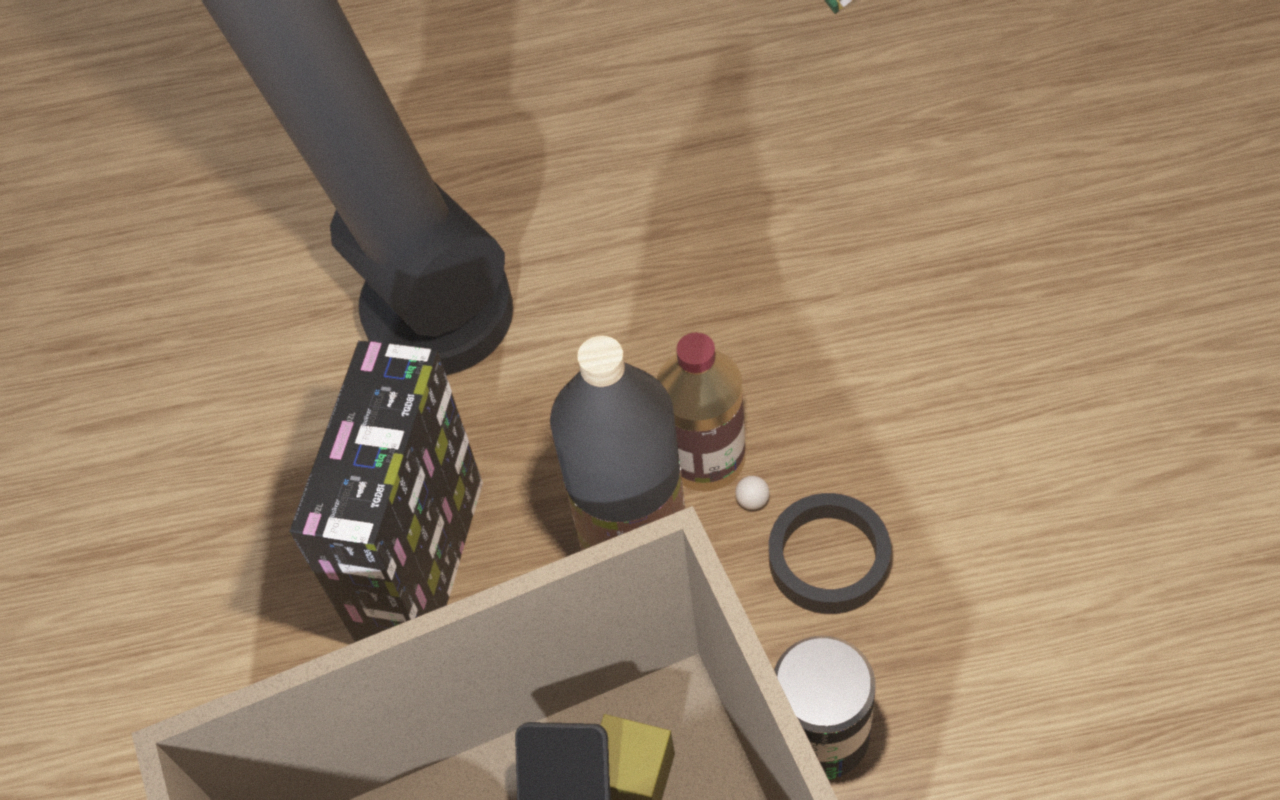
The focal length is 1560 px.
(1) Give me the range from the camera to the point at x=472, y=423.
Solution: Approximately 1.39 meters.
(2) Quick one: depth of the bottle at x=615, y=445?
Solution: Approximately 1.07 meters.
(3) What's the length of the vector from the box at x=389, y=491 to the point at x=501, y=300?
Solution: Approximately 0.34 meters.
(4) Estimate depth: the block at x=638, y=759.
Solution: Approximately 1.15 meters.
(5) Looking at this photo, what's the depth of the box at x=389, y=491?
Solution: Approximately 1.12 meters.
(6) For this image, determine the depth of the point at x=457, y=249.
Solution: Approximately 1.31 meters.
